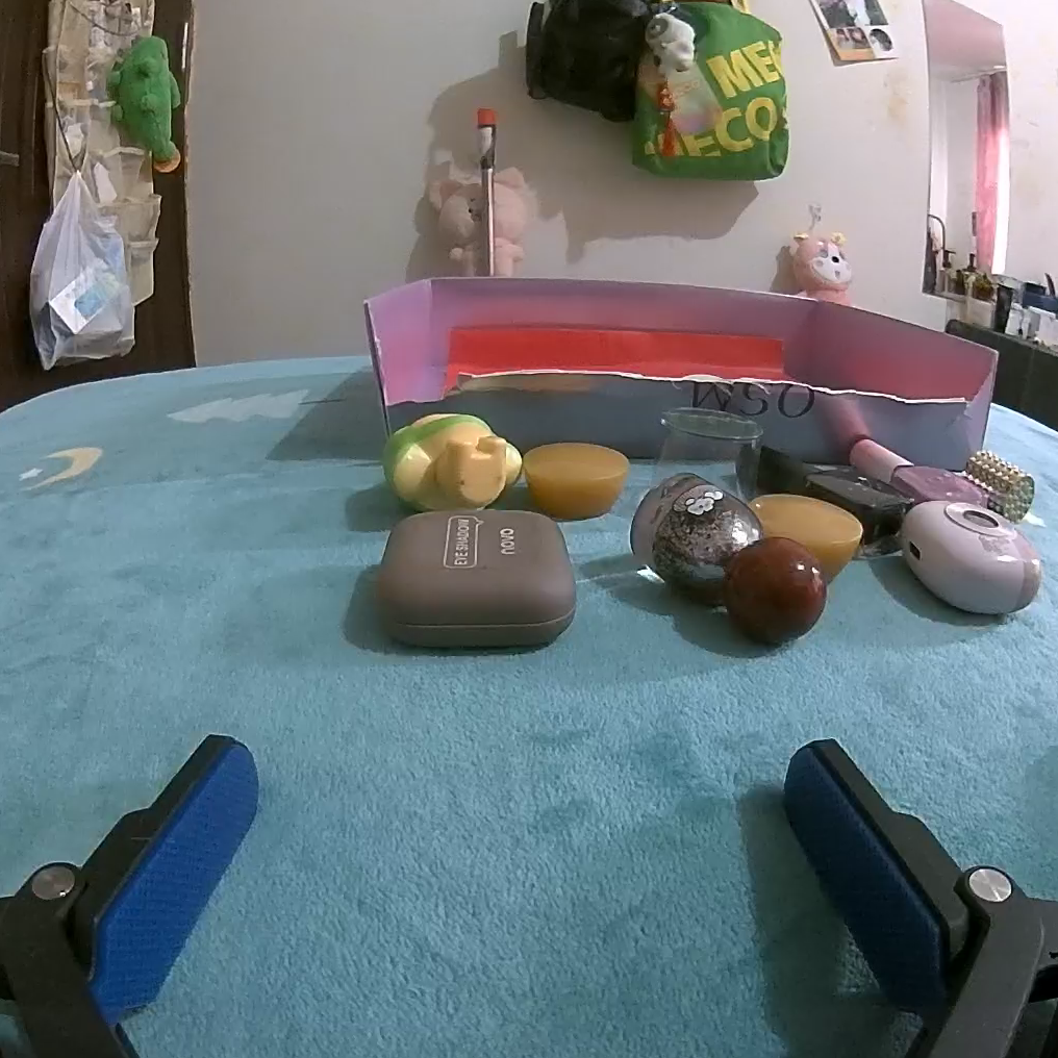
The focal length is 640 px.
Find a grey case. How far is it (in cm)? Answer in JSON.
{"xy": [461, 577], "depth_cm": 14.9}
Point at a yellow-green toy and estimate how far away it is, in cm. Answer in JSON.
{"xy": [445, 459], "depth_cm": 19.9}
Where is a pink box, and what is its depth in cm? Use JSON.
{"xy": [861, 375], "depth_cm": 40.0}
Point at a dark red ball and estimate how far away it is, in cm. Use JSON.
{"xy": [774, 581], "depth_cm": 14.5}
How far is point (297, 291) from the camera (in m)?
1.27
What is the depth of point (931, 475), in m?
0.22
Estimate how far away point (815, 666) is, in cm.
14.4
